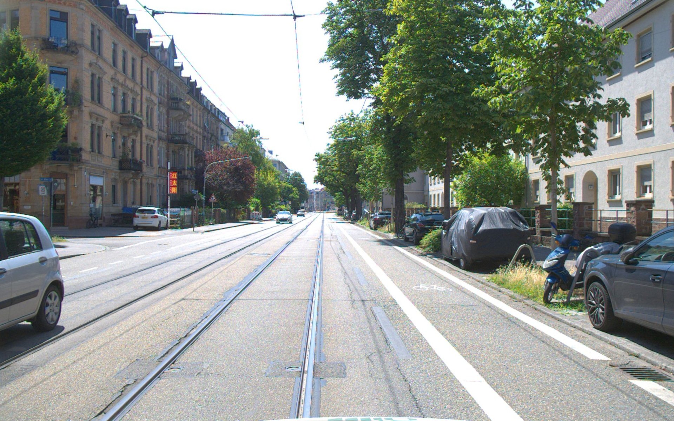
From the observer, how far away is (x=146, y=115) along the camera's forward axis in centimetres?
5432

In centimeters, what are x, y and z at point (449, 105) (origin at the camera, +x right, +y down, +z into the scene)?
(383, -349, 2037)

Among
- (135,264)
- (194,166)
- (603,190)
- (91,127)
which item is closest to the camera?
(135,264)

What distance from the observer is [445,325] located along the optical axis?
8.05 meters

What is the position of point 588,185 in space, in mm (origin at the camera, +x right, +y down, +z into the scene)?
(14074, -1210, 32437)

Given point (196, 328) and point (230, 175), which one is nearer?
point (196, 328)

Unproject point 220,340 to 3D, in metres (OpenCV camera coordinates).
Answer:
(-1.46, 1.53, 6.79)

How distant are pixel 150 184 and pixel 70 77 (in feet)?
57.4

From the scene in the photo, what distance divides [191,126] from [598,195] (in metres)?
55.3

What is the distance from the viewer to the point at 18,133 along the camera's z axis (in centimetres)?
2448

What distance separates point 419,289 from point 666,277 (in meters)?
5.63

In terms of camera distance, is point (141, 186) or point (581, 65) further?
point (141, 186)

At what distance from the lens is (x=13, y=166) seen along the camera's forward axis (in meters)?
24.8

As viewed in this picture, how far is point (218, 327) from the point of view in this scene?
7.54m

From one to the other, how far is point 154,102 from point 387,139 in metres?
31.8

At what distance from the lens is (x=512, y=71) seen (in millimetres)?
12645

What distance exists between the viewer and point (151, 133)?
5602 cm

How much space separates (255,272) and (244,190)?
181ft

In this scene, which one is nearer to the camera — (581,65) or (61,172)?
(581,65)

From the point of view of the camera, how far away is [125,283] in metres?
11.9

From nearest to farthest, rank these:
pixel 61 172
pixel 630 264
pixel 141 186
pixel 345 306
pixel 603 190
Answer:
pixel 630 264 < pixel 345 306 < pixel 603 190 < pixel 61 172 < pixel 141 186

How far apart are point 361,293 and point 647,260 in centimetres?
523

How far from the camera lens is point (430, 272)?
1513 centimetres
